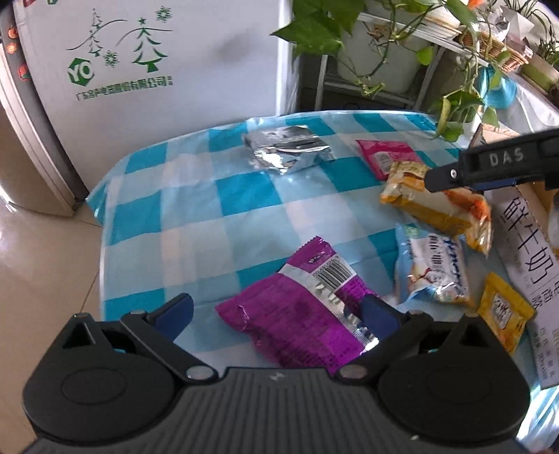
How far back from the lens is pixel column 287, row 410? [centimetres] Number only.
4.8
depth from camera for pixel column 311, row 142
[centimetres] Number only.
25.7
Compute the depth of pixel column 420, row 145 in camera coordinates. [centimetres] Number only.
32.5
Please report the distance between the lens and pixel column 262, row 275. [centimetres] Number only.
19.1
